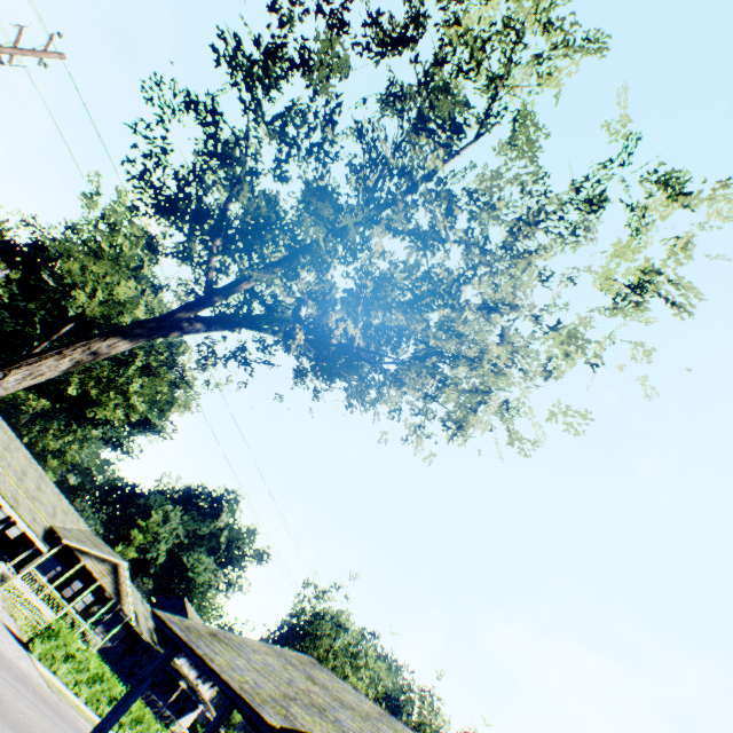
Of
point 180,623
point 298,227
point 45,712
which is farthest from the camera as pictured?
point 45,712

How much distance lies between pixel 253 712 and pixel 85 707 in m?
28.4

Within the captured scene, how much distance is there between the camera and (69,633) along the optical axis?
75.8 feet

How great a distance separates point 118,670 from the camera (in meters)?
40.3

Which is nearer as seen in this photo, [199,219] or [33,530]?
[199,219]

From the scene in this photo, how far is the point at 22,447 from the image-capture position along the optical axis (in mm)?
35812

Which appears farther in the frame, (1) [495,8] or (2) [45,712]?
(2) [45,712]

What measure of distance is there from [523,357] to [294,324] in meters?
6.80

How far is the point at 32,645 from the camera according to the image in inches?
859

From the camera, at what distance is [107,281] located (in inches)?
1147

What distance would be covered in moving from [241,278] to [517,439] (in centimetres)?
903

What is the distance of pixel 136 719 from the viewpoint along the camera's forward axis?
26.3 m

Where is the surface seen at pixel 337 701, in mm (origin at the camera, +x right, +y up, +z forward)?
(-671, -7698, 8422)

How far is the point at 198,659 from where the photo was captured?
22.6 ft

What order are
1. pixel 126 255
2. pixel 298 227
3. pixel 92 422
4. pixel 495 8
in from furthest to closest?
pixel 92 422 → pixel 126 255 → pixel 298 227 → pixel 495 8

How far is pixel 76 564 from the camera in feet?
113

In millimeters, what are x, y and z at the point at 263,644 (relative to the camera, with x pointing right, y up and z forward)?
(-2849, -7720, 10188)

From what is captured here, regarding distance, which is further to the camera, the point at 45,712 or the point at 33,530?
the point at 33,530

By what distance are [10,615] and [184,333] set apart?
30879mm

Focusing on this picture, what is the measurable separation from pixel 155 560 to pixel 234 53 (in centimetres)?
7442

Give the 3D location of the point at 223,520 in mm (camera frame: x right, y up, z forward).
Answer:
(-28377, -30657, 72938)

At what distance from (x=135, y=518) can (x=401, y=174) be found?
7325cm

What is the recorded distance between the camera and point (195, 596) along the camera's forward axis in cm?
6025
